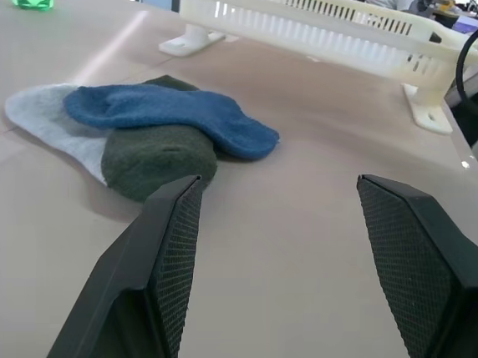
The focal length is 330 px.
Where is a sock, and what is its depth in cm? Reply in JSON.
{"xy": [143, 105], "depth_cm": 25.9}
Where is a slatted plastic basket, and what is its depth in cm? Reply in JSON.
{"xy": [375, 40], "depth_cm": 33.7}
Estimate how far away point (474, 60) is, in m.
0.330
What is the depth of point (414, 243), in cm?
7.1
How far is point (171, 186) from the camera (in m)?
0.092
